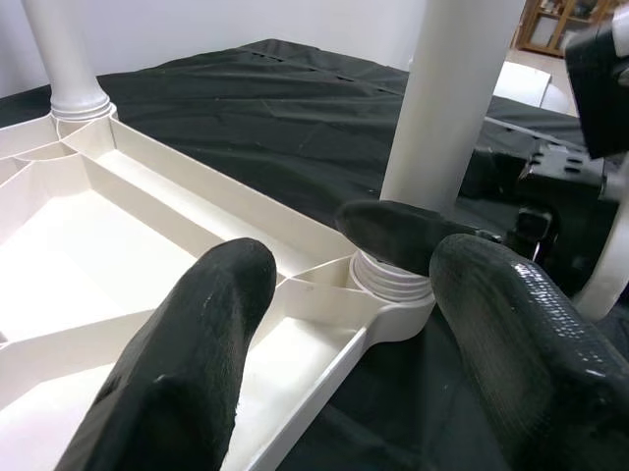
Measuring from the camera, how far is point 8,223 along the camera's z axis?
27.9 centimetres

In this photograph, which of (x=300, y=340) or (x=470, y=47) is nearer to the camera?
(x=470, y=47)

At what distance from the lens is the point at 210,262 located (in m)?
0.08

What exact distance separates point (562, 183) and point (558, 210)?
0.41 inches

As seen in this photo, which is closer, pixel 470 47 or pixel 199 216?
pixel 470 47

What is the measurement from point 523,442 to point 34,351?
202 mm

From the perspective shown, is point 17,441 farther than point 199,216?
No

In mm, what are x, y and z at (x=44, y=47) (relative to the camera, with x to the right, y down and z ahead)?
(-262, -184, 371)

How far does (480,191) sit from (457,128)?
0.122 ft

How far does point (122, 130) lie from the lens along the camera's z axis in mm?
387

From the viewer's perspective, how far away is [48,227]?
0.29 m

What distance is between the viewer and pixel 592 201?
0.15 meters

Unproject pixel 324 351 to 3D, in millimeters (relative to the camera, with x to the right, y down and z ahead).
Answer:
(4, 63, 221)

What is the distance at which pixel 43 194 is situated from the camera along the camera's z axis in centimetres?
31.0

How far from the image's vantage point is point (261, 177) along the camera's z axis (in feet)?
1.33

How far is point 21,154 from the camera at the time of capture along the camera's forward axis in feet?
1.06

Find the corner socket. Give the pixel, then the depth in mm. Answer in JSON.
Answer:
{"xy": [393, 285], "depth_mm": 210}

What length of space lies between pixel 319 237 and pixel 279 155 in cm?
20.3
